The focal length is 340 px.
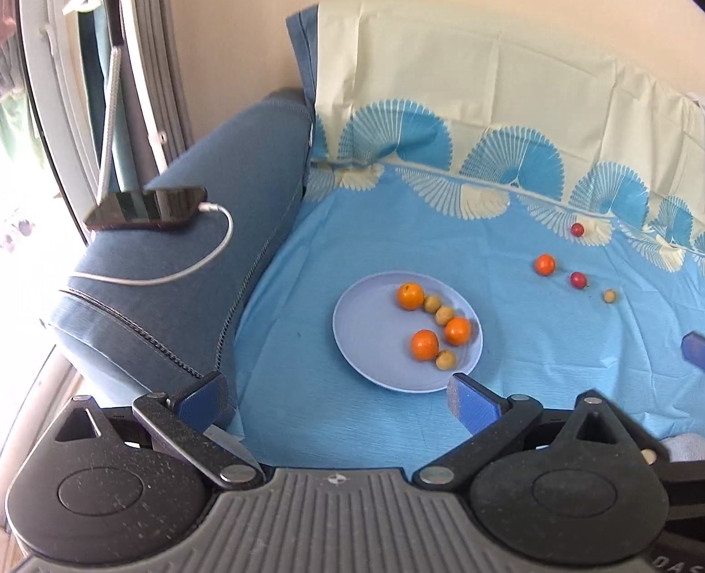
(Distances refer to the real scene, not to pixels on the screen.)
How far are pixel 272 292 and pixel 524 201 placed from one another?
597 millimetres

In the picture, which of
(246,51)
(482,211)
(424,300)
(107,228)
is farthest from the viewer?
(246,51)

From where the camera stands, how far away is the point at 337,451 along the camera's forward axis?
32.9cm

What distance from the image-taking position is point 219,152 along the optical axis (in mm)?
471

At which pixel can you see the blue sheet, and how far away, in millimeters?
(331, 244), 562 millimeters

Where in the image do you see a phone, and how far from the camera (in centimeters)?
(144, 209), 33.7 centimeters

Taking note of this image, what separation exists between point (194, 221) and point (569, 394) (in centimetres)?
52.3

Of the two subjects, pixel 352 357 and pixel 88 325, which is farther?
pixel 352 357

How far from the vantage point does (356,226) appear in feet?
1.96

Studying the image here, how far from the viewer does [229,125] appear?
1.887 feet

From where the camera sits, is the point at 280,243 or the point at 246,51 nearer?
the point at 280,243

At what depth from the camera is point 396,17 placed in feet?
1.79

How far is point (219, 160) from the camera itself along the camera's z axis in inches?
17.86

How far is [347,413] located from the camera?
359mm

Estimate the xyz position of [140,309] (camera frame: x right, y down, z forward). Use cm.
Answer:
(-19.4, 2.0, 26.6)

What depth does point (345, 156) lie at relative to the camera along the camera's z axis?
0.71 metres

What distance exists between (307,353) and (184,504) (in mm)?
370

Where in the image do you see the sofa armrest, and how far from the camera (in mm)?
[222,163], 452 mm

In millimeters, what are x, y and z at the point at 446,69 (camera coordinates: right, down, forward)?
(204, -462, 592)

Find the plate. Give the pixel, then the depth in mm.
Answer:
[363,349], 412 mm

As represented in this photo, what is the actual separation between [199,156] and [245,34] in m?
0.57

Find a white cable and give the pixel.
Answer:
(211,255)
